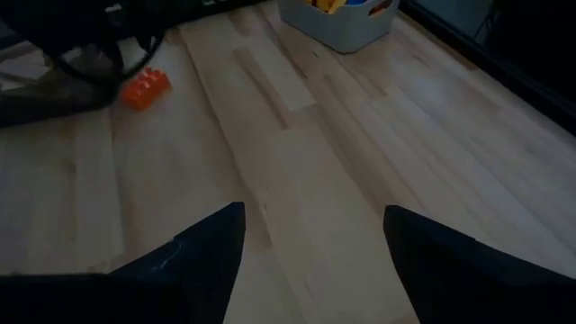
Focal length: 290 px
### Are the gripper's fingertips right or left of the grey bin near [346, 30] from this viewpoint?
left

### Which direction, right or left, gets the small orange block near [145, 88] over to the grey bin near [346, 30]?
right

### Moving forward 180mm, would the gripper's fingertips stop short of the grey bin near [346, 30]? Write 1 for yes and 0 for no.
1

